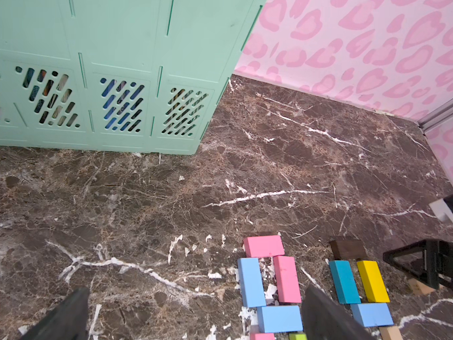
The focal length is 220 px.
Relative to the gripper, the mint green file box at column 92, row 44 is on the left.
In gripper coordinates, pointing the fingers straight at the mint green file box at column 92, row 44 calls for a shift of 10 centimeters left and 10 centimeters up.
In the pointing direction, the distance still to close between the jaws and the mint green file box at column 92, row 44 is 18 centimeters.
